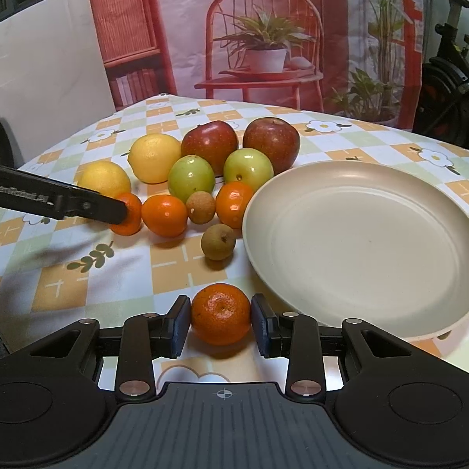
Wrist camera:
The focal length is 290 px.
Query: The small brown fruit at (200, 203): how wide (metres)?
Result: Roughly 0.024 m.
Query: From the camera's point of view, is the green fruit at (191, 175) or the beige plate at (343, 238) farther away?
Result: The green fruit is further away.
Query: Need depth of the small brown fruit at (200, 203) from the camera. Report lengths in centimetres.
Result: It's about 24.5 cm away.
